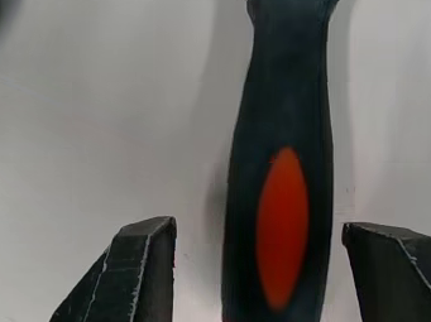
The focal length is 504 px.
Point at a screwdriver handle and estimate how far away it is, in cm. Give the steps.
Position in the image: (274, 217)
Opposite edges: (233, 148), (332, 155)
Span in pixels = √((332 − 233)² + (155 − 148)²) = 99 px
Actual span ≈ 2.2 cm
Distance from the camera = focal length × actual span / span in pixels = 504 × 2.2 / 99 = 11.2 cm
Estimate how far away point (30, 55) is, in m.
0.122
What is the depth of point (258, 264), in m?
0.109
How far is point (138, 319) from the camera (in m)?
0.068
